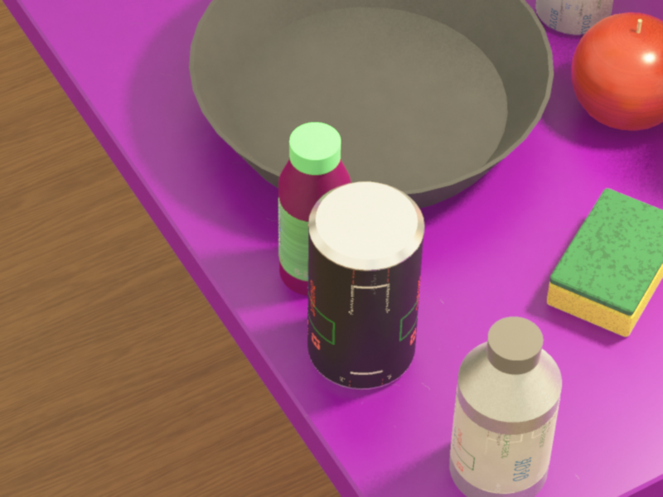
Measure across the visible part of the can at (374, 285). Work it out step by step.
True size ~ 6.5 cm
Endpoints: (307, 284), (419, 286)
Apparent size = sqrt((419 - 307)**2 + (286 - 284)**2) = 112 px
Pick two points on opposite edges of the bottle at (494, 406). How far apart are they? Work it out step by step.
True size ~ 5.7 cm
Endpoints: (455, 403), (557, 413)
Apparent size = sqrt((557 - 455)**2 + (413 - 403)**2) = 102 px
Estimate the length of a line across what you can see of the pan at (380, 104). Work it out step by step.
True size ~ 22.4 cm
Endpoints: (199, 104), (545, 104)
Apparent size = 545 - 199 = 346 px
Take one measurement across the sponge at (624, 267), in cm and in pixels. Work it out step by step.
True size ~ 5.9 cm
Endpoints: (573, 238), (656, 286)
Apparent size = sqrt((656 - 573)**2 + (286 - 238)**2) = 96 px
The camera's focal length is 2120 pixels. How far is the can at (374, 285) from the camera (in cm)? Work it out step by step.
Distance from the camera = focal length * true size / apparent size = 2120 * 6.5 / 112 = 123.0 cm
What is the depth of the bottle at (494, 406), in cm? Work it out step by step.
Distance from the camera = focal length * true size / apparent size = 2120 * 5.7 / 102 = 118.5 cm
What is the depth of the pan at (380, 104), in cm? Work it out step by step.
Distance from the camera = focal length * true size / apparent size = 2120 * 22.4 / 346 = 137.2 cm
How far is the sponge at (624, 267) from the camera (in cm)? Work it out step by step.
Distance from the camera = focal length * true size / apparent size = 2120 * 5.9 / 96 = 130.3 cm
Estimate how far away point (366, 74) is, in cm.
144.5
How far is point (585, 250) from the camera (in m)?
1.316
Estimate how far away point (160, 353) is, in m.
2.197
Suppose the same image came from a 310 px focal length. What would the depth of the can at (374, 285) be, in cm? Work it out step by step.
Distance from the camera = focal length * true size / apparent size = 310 * 6.5 / 112 = 18.0 cm
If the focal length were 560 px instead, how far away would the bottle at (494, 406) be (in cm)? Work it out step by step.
Distance from the camera = focal length * true size / apparent size = 560 * 5.7 / 102 = 31.3 cm
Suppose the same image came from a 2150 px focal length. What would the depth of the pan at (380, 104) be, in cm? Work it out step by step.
Distance from the camera = focal length * true size / apparent size = 2150 * 22.4 / 346 = 139.2 cm
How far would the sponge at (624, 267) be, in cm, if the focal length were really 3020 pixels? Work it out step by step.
Distance from the camera = focal length * true size / apparent size = 3020 * 5.9 / 96 = 185.6 cm
